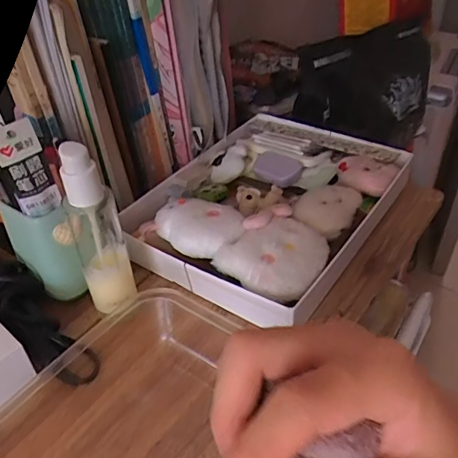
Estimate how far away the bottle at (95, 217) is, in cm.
40.8
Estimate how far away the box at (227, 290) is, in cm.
54.5
